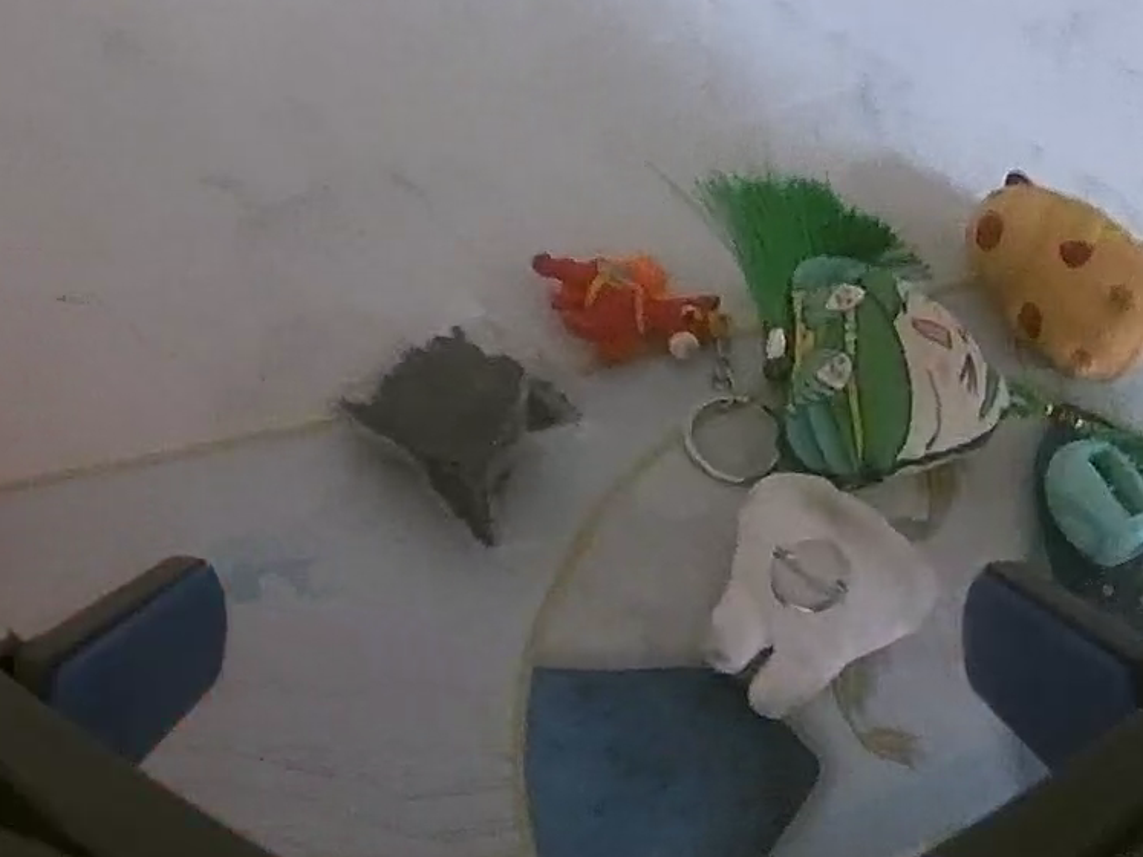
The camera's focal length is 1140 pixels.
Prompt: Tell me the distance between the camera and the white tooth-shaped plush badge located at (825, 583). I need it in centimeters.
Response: 25.9 cm.

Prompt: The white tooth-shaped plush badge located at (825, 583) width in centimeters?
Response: 5.3 cm.

